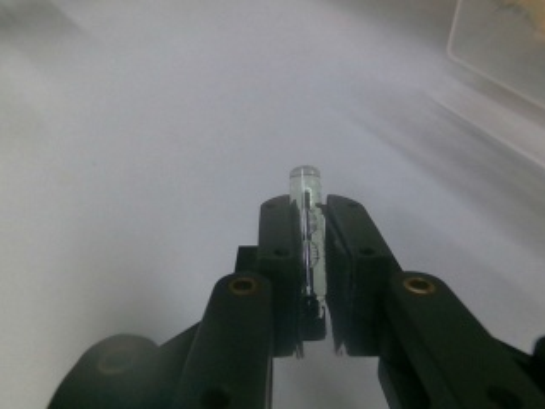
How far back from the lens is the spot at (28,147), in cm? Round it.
Somewhere near 22 cm.
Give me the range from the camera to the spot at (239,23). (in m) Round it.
The spot at (239,23) sits about 0.25 m away.
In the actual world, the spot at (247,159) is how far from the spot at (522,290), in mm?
Roughly 128 mm.
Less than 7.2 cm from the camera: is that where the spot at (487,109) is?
no
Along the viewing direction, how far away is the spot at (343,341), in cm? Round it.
8 cm, roughly.
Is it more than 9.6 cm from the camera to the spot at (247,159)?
yes
